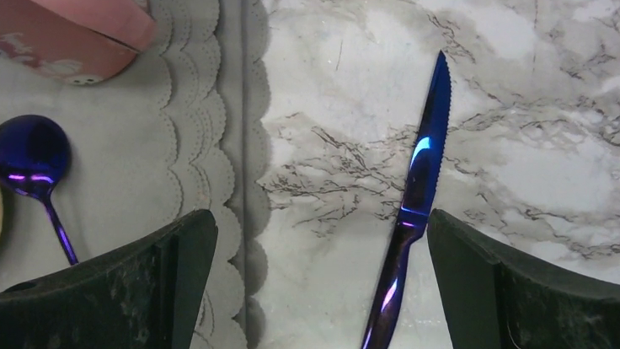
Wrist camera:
forward reach from fingertips to the knife at (426, 158) (cm)	7
distance, fingertips to the spoon at (27, 144) (cm)	19
the knife at (426, 158) L/R of the fingertips	right
